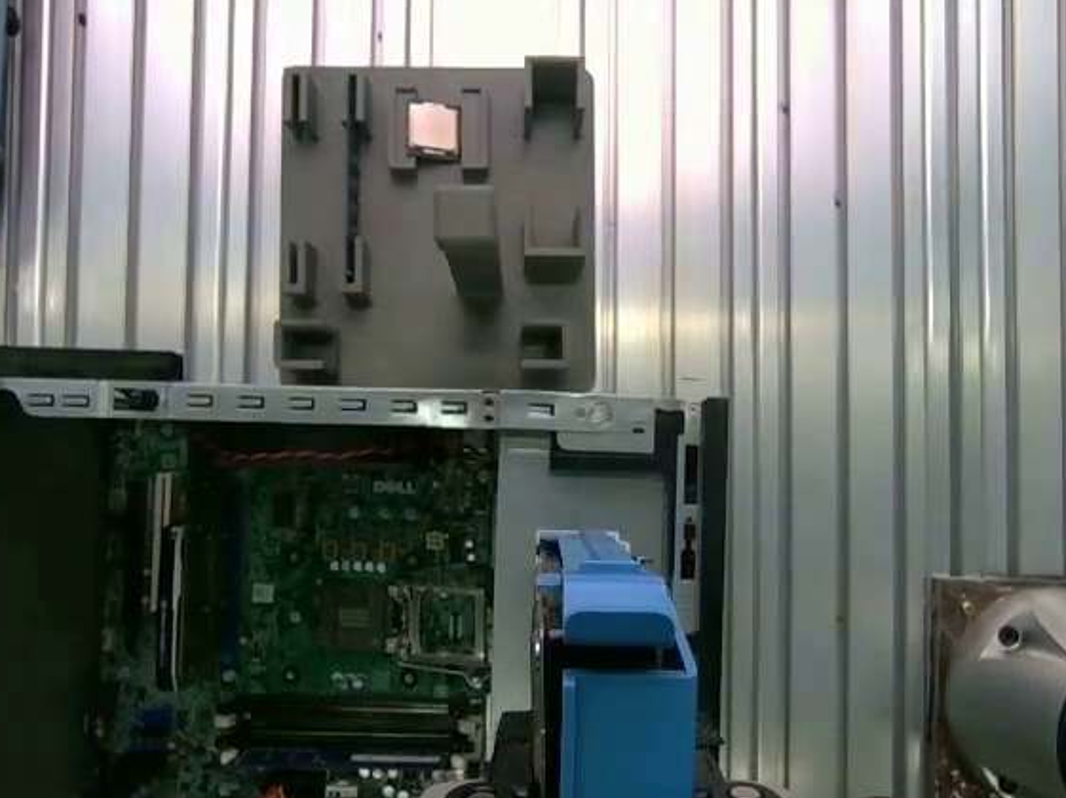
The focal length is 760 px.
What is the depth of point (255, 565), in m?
0.479
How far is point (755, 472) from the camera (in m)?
0.512
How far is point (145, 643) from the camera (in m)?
0.475
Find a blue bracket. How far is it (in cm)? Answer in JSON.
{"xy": [628, 719], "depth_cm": 11.5}
